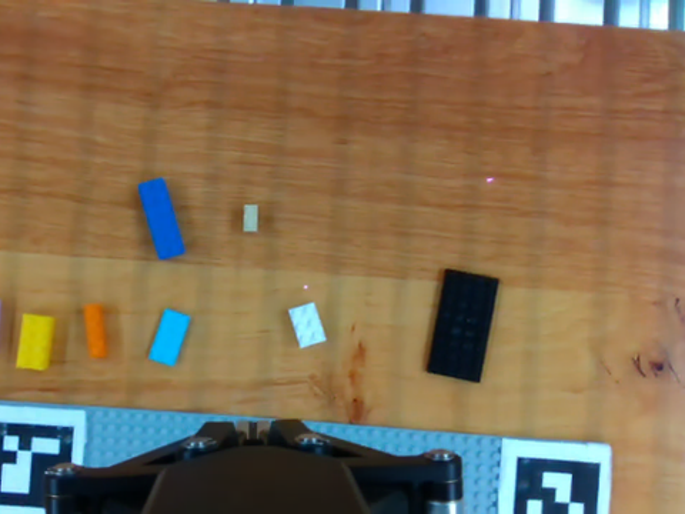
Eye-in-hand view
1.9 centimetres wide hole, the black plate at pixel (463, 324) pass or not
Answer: no
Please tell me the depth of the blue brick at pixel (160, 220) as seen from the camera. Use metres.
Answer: about 0.390 metres
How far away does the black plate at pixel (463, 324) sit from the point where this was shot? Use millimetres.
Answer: about 391 millimetres
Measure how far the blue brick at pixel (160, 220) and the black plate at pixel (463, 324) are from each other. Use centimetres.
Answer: about 19.4 centimetres
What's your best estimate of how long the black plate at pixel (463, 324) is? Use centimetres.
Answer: about 6.4 centimetres
